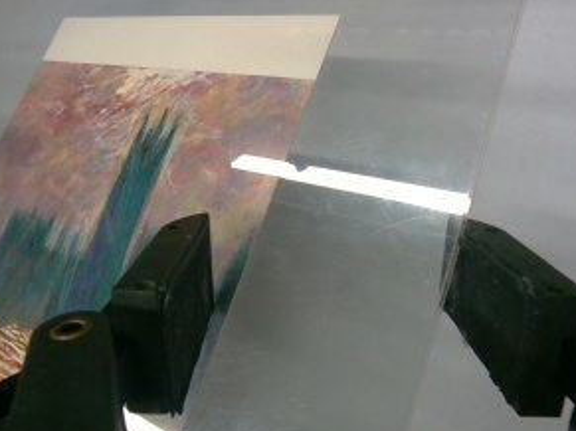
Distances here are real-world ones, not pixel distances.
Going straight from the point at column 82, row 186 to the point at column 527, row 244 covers 14.5 cm.
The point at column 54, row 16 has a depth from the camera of 31.2 cm.
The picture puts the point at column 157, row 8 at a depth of 26.4 cm.
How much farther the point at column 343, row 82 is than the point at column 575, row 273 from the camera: 5.8 cm.
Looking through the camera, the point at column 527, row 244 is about 14.0 cm away.
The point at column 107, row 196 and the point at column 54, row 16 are 25.8 cm apart.
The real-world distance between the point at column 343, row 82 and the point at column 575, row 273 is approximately 11.6 cm.
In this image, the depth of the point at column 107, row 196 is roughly 12.8 cm.
